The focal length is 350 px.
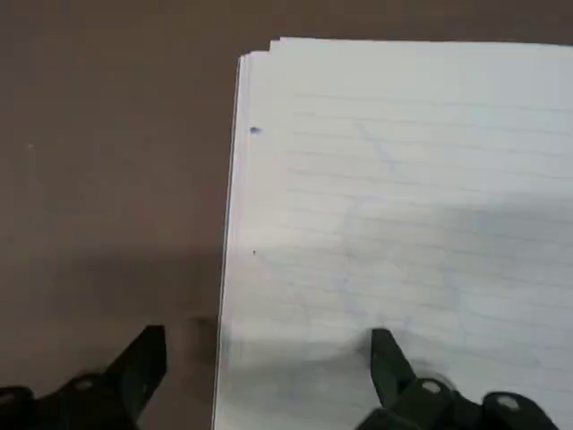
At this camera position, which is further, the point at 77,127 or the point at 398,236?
the point at 77,127

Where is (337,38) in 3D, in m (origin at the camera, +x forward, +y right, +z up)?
(0.146, 0.021, 0.077)

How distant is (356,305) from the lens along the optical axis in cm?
14.5

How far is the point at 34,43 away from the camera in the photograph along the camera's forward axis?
0.549ft

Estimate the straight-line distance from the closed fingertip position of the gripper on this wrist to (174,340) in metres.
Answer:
0.04

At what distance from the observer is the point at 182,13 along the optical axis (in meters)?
0.16

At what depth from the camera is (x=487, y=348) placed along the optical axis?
0.14 metres

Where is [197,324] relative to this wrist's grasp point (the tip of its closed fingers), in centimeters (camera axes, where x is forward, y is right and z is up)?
(0.0, -3.3, 0.3)

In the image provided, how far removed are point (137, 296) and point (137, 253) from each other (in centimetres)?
2.0

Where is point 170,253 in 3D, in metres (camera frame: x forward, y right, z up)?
(0.158, -0.053, -0.015)

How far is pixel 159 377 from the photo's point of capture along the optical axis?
0.443ft

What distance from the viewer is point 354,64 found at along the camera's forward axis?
144 mm

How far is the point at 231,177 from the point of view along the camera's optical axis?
15.2 cm

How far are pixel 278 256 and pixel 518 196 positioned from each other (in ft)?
0.32

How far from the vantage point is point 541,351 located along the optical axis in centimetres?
13.5

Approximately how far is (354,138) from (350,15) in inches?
2.07

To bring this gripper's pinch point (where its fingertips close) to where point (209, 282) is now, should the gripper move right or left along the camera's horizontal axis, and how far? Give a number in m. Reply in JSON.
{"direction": "left", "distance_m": 0.027}

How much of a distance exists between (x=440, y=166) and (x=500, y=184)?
24 millimetres

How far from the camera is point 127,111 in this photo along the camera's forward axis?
6.32 inches

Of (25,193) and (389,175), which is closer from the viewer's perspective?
(389,175)

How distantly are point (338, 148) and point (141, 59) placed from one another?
100 mm

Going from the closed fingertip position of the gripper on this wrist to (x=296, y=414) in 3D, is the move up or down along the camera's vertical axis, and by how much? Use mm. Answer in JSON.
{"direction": "down", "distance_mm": 33}

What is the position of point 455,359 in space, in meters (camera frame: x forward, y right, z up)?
(0.139, 0.068, -0.056)

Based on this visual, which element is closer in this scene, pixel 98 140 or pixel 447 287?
pixel 447 287

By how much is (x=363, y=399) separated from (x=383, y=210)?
80 millimetres
